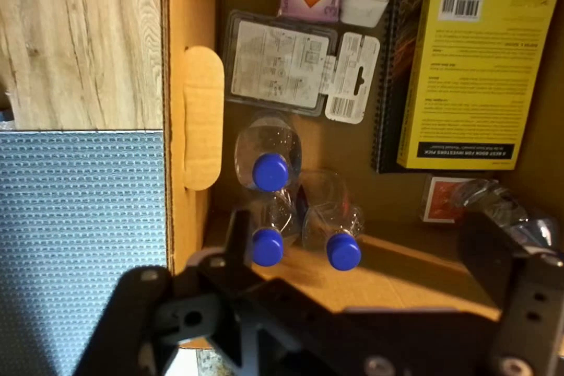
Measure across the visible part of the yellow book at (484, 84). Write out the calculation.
Real size ≈ 14.4 cm
Edge pixels: (411, 72), (532, 93)
Size in the image = √((532 − 411)² + (93 − 72)²) = 123 px
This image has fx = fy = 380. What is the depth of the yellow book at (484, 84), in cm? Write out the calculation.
Distance from the camera = focal length × real size / size in the image = 380 × 14.4 / 123 = 44.5 cm
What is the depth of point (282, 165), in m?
0.322
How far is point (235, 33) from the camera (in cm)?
41.6
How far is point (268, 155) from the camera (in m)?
0.328
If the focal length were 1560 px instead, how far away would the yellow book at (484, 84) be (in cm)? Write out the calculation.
Distance from the camera = focal length × real size / size in the image = 1560 × 14.4 / 123 = 182.6 cm
